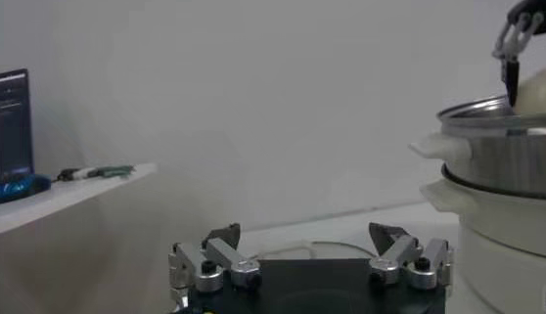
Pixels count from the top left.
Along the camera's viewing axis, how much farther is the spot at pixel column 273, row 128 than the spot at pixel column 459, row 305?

14.2 inches

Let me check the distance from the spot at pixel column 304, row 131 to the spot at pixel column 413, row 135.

9.4 inches

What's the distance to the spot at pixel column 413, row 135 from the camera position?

27.1 inches

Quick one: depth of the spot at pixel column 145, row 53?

28.9 inches

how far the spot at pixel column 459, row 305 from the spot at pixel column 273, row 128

19.0 inches

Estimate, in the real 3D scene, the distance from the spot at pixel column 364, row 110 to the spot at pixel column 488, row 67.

10.5 inches

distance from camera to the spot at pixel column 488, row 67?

25.2 inches

